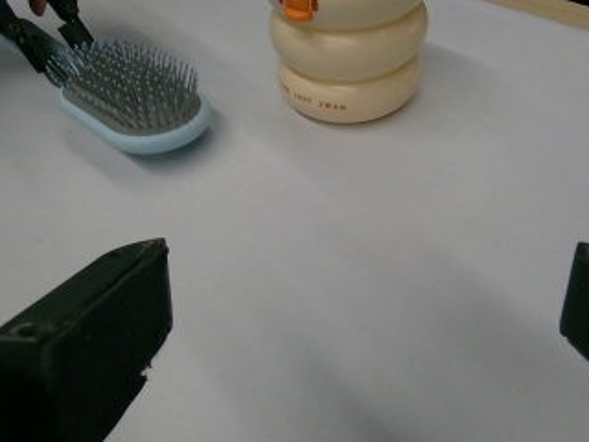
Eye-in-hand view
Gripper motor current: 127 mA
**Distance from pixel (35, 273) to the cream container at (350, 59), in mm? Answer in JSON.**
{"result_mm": 212}

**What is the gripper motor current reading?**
127 mA

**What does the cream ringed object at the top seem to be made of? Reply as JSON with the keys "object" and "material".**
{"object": "cream ringed object", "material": "plastic"}

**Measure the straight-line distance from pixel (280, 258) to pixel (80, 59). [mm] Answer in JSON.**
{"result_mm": 204}

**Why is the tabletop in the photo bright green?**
The tabletop isn't green; it is a pale whitish grey.

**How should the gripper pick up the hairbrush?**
By its handle or sides, avoiding the bristles.

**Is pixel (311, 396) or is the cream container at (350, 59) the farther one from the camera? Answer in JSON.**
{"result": "cream container at (350, 59)"}

